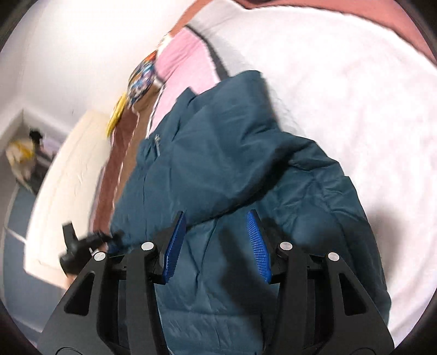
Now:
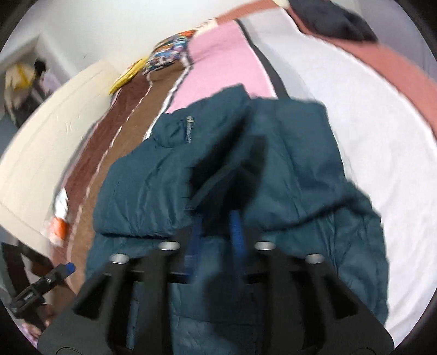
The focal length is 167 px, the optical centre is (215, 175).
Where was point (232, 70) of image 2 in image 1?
[190, 75]
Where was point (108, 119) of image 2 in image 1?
[112, 159]
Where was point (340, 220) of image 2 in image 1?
[285, 183]
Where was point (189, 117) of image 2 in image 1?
[156, 136]
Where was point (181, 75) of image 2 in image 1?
[157, 97]
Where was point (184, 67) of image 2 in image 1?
[159, 88]
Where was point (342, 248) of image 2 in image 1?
[290, 219]
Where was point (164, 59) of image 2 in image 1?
[139, 88]
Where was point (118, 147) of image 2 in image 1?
[123, 181]
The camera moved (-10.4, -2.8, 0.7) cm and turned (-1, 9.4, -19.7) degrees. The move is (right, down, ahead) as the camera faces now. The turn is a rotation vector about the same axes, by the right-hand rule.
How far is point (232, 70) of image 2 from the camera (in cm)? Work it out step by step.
In image 1: (190, 75)
Lens distortion: too large to triangulate
Depth by eye ~ 49.6 cm
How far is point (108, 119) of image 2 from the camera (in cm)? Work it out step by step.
In image 1: (112, 159)
Lens distortion: too large to triangulate
Depth by eye ~ 87.5 cm
